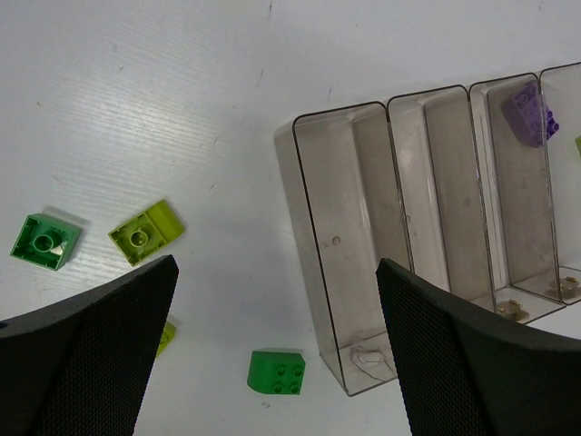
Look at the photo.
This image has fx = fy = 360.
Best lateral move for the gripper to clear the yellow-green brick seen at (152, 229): right.
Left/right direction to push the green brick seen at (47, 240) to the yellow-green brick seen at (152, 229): right.
